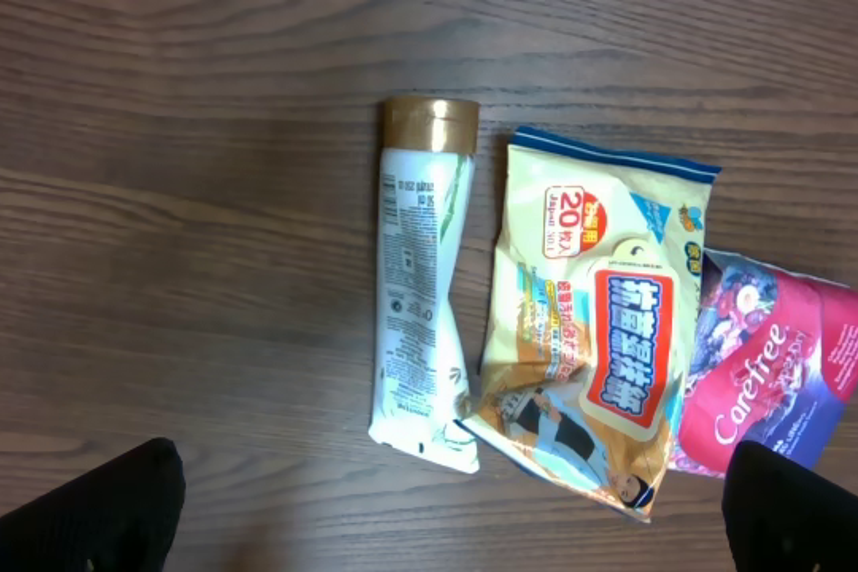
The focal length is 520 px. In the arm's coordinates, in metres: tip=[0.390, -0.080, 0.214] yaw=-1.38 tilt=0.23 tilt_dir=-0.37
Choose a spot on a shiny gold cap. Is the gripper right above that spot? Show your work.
Shiny gold cap: at (431, 124)
Going straight down, the gripper lands at: (401, 262)
Error right in the picture: about 0.015 m
Error up in the picture: about 0.067 m
Picture right, in the arm's axes = (cos(yaw), sin(yaw)) = (cos(-1.38), sin(-1.38)) = (0.190, -0.982)
Picture up, in the arm's axes = (-sin(yaw), cos(yaw)) = (0.982, 0.190)
Move = error right * picture right + error up * picture up = 0.015 * (0.190, -0.982) + 0.067 * (0.982, 0.190) = (0.069, -0.002) m
Target = tip + move = (0.390, -0.080) + (0.069, -0.002) = (0.459, -0.082) m
Length of the move = sqrt(0.069^2 + (-0.002)^2) = 0.069 m
Lined up (within 0.02 m)? 0.069 >= 0.02, so no
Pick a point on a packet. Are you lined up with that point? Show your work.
Packet: at (596, 272)
Going straight down, the gripper lands at: (401, 262)
Error right in the picture: about 0.106 m
Error up in the picture: about -0.007 m
Picture right, in the arm's axes = (cos(yaw), sin(yaw)) = (cos(-1.38), sin(-1.38)) = (0.190, -0.982)
Picture up, in the arm's axes = (-sin(yaw), cos(yaw)) = (0.982, 0.190)
Move = error right * picture right + error up * picture up = 0.106 * (0.190, -0.982) + (-0.007) * (0.982, 0.190) = (0.013, -0.105) m
Target = tip + move = (0.390, -0.080) + (0.013, -0.105) = (0.403, -0.185) m
Length of the move = sqrt(0.013^2 + (-0.105)^2) = 0.106 m
Lined up (within 0.02 m)? 0.106 >= 0.02, so no
